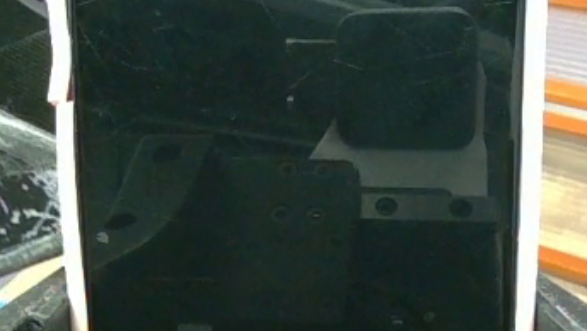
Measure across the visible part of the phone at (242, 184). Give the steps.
Physical size ≈ 7.4 cm
Endpoints: (60, 184), (536, 184)
Size in the image = 536 − 60 = 476 px
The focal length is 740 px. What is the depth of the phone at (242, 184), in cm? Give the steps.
Distance from the camera = focal length × physical size / size in the image = 740 × 7.4 / 476 = 11.5 cm
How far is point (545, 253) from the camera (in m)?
0.607
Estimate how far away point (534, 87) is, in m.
0.109
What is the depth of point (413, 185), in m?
0.113
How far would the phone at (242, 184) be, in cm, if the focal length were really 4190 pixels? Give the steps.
Distance from the camera = focal length × physical size / size in the image = 4190 × 7.4 / 476 = 65.1 cm
